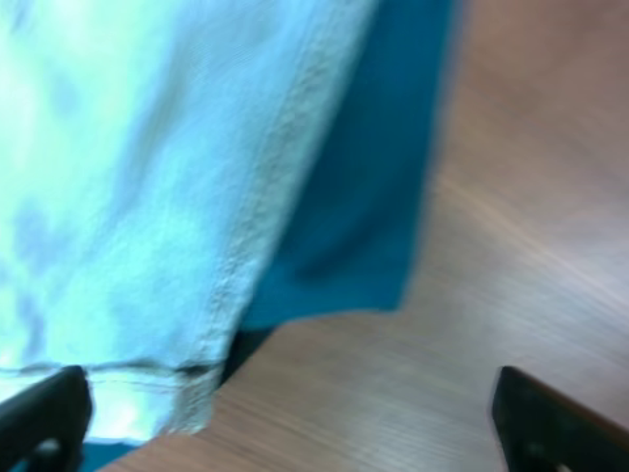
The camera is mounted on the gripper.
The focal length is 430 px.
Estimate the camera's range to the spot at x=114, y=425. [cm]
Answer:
16.3 centimeters
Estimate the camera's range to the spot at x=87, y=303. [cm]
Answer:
16.3 centimeters
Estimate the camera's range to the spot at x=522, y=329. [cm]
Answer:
21.4 centimeters
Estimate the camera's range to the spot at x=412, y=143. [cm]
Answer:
17.4 centimeters
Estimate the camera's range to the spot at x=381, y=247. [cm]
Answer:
18.3 centimeters
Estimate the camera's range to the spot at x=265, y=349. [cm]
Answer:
19.2 centimeters
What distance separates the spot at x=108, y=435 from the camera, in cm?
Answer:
16.5 centimeters
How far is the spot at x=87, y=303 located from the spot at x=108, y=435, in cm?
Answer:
5.4 centimeters
